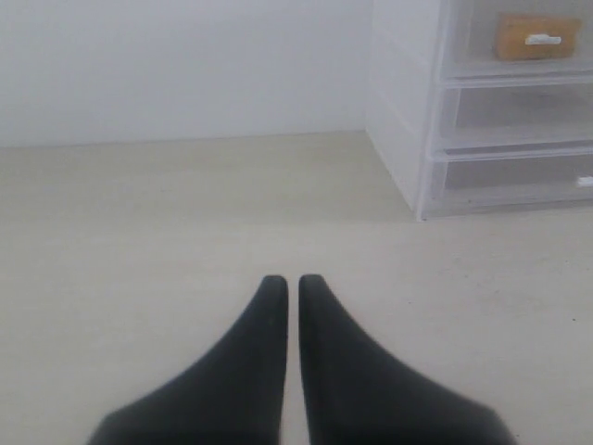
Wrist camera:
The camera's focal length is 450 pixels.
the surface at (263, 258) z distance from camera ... 44 cm
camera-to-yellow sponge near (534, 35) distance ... 40 cm
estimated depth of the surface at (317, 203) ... 52 cm
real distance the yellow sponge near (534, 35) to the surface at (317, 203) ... 26 cm
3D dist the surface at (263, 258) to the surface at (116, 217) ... 18 cm
